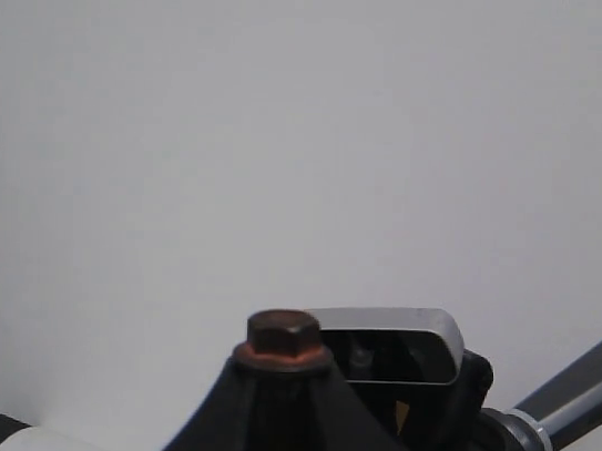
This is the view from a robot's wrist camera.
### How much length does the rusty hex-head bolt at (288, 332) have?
about 1.4 centimetres

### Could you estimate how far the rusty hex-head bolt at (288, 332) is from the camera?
about 10.3 centimetres

